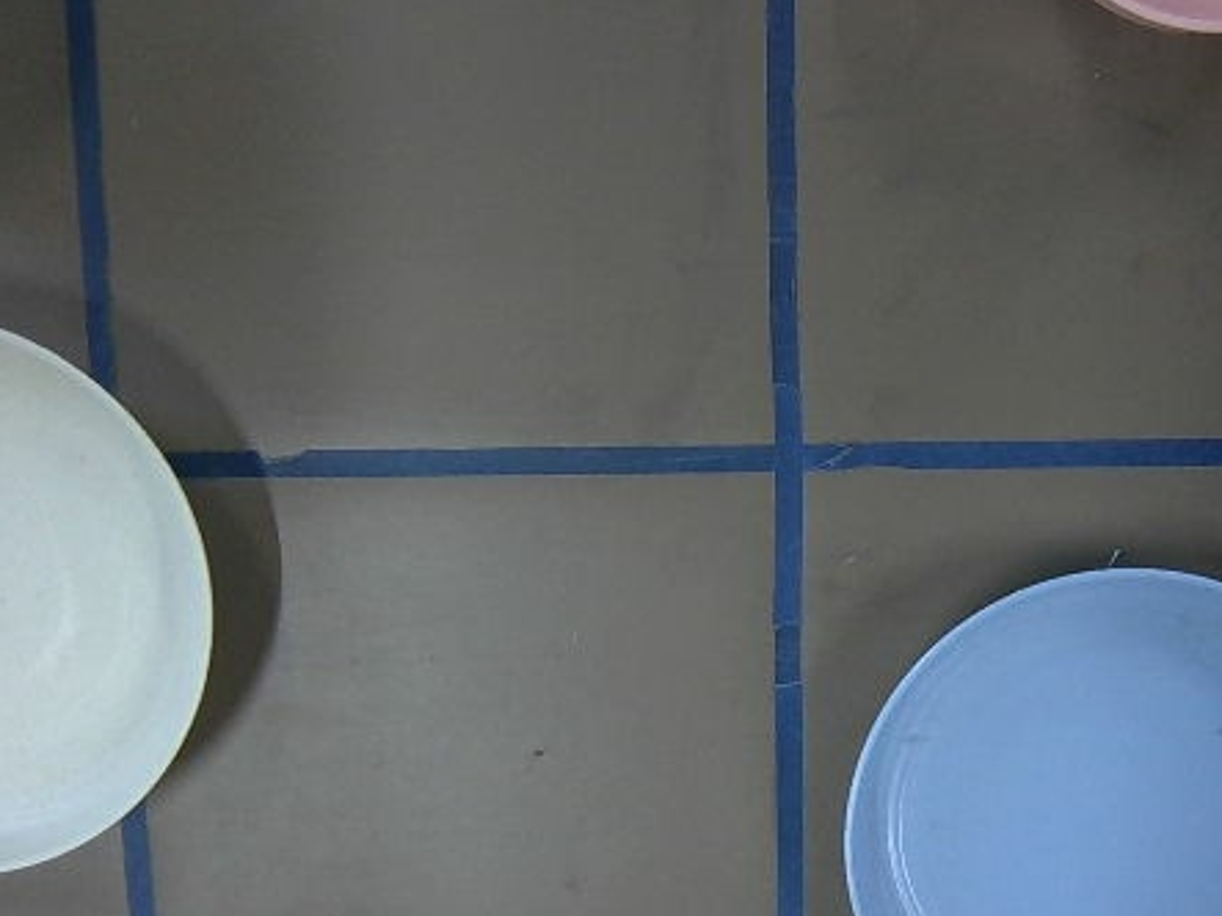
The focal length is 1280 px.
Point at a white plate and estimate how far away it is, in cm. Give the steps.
Location: (53, 555)
Opposite edges: (57, 360), (57, 853)
Apparent size = 853 - 360 = 493 px
True size ≈ 17.8 cm
Depth = focal length * true size / apparent size = 1280 * 17.8 / 493 = 46.2 cm
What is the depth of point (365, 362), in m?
0.46
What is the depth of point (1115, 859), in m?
0.48
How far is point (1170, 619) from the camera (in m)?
0.47
